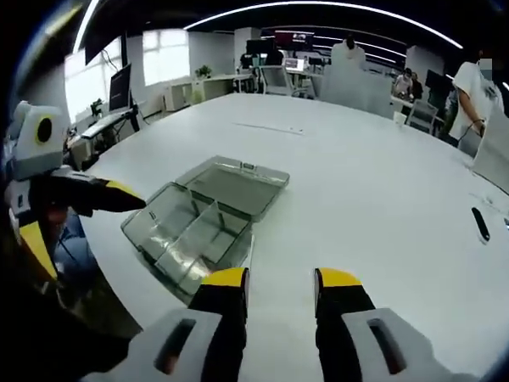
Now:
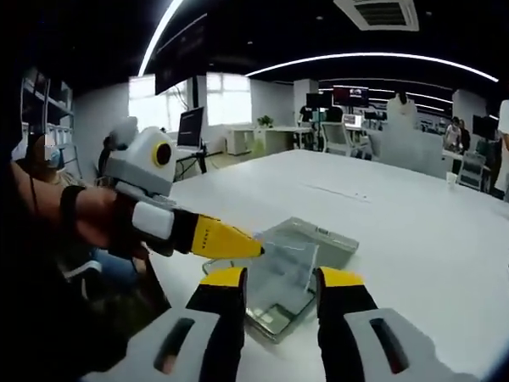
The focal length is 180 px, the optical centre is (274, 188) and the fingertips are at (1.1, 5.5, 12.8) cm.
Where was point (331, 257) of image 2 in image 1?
[257, 193]
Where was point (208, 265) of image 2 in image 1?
[126, 225]
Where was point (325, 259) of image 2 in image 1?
[250, 196]
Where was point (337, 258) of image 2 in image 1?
[264, 194]
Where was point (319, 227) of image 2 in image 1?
[244, 163]
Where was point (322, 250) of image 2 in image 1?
[247, 187]
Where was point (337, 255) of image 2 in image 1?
[264, 191]
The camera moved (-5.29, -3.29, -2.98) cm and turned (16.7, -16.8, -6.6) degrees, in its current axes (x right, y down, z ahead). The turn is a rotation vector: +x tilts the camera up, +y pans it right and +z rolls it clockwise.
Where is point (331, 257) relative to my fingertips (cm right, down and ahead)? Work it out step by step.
In image 1: (257, 193)
Lens distortion: too large to triangulate
Depth ≈ 29.5 cm
Right of the camera ≈ 10.2 cm
Down from the camera ≈ 12.4 cm
Offset = (right, down, depth) - fingertips = (10.2, 12.4, 29.5) - (1.1, 5.5, 12.8) = (9.1, 6.9, 16.7) cm
Between the fingers? no
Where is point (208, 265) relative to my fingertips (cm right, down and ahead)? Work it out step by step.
In image 1: (126, 225)
Lens distortion: too large to triangulate
Depth ≈ 25.2 cm
Right of the camera ≈ -10.5 cm
Down from the camera ≈ 12.1 cm
Offset = (right, down, depth) - fingertips = (-10.5, 12.1, 25.2) - (1.1, 5.5, 12.8) = (-11.6, 6.6, 12.4) cm
Between the fingers? no
